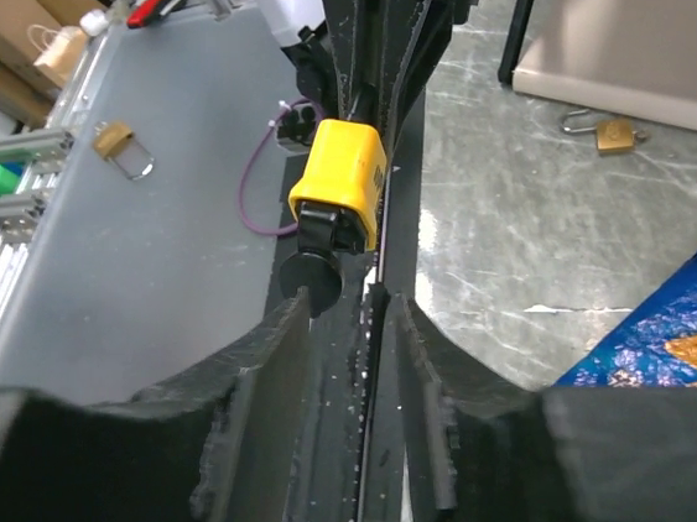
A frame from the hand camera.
Please tell me whether point (175, 93) or point (687, 163) is farther from the camera.
A) point (175, 93)
B) point (687, 163)
A
From where the camera stands, is point (343, 77) or point (243, 386) closer?
A) point (243, 386)
B) point (343, 77)
A
Out of point (167, 464) and point (641, 84), which one is the farther away?
A) point (167, 464)
B) point (641, 84)
B
Is distance camera to point (541, 376) smaller than 16 centimeters?
A) Yes
B) No
B
Point (167, 464) from point (175, 93), distance?
A) 49 centimeters
B) 77 centimeters
B
